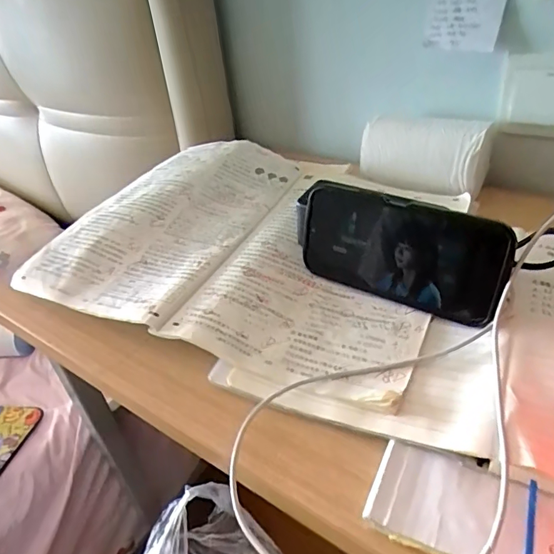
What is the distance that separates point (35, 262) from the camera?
0.467 m

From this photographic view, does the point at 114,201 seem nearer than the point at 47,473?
Yes

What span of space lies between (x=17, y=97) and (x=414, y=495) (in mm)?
950

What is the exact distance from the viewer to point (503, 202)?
0.524 m

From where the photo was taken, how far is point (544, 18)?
44.4 centimetres

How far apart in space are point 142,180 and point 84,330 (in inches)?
8.87

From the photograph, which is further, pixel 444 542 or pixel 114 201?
pixel 114 201

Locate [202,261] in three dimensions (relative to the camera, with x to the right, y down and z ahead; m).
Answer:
(-0.071, -0.015, 0.441)

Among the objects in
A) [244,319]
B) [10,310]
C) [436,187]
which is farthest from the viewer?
[436,187]

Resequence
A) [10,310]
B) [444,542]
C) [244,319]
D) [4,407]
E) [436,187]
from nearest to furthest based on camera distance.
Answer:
[444,542] → [244,319] → [10,310] → [436,187] → [4,407]

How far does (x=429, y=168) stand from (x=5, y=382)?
703mm

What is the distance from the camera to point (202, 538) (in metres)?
0.425

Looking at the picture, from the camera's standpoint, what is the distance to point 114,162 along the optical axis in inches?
32.48

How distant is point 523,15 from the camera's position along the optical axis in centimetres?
44.7

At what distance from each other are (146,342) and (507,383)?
0.886 feet

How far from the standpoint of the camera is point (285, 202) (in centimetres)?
51.0

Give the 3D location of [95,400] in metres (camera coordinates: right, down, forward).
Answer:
(-0.250, 0.171, 0.641)

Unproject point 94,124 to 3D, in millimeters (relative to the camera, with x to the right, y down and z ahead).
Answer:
(-306, -256, 779)

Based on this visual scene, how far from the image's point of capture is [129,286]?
0.427 meters

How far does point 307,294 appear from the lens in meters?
0.405

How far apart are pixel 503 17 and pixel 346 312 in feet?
1.108

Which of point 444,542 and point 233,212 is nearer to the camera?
point 444,542

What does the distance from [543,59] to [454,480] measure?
1.377ft
